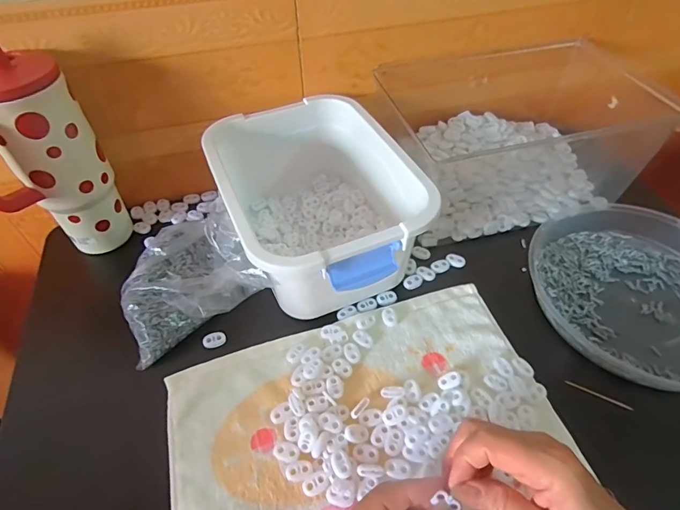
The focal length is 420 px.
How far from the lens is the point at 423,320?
1.473 feet

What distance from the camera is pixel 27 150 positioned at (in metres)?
0.403

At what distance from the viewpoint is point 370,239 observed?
0.375 metres

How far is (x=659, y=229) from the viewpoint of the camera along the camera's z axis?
0.513 metres

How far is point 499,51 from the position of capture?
0.566 metres

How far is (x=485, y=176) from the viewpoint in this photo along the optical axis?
550 mm

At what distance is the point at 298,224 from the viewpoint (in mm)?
545

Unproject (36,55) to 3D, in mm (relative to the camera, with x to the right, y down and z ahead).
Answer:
(-286, -188, 400)

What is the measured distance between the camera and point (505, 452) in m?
0.254

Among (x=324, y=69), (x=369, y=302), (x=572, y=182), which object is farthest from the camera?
(x=572, y=182)

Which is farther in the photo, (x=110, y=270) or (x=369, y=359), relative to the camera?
(x=110, y=270)

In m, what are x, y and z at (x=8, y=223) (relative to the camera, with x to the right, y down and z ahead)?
(-0.441, -0.042, 0.563)

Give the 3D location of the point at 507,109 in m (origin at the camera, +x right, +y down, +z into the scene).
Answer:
(0.281, -0.244, 0.711)

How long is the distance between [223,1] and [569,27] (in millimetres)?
443

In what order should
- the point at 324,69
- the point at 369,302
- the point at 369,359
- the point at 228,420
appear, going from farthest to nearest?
the point at 324,69 → the point at 369,302 → the point at 369,359 → the point at 228,420

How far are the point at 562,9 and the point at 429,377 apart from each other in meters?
0.494

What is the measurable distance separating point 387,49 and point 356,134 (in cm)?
11.2

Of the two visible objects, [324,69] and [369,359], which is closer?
[369,359]

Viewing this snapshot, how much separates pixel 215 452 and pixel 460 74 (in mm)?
538

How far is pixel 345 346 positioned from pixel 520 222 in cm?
28.4

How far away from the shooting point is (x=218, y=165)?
17.42 inches

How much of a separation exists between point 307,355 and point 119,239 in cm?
28.9

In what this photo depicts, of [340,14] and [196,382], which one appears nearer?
[196,382]
